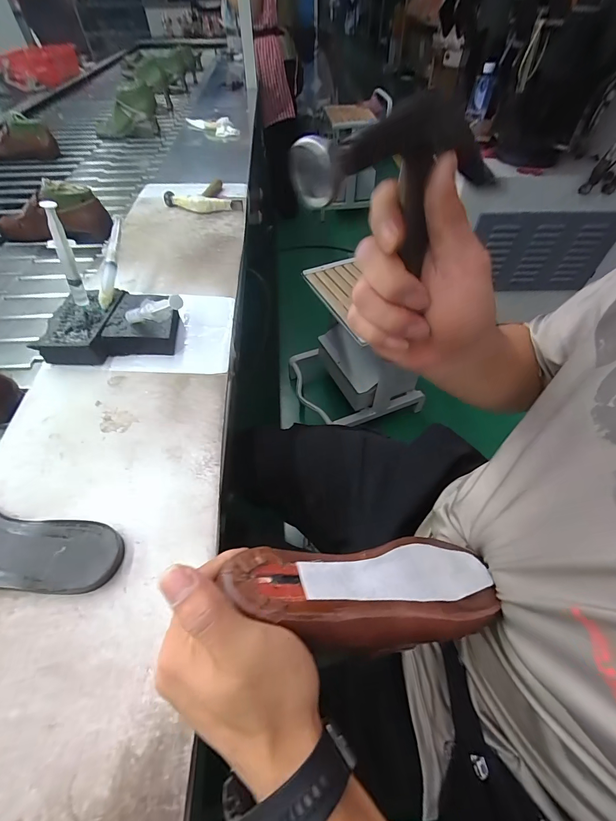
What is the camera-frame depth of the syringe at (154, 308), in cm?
40.9
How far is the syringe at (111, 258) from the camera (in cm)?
50.0
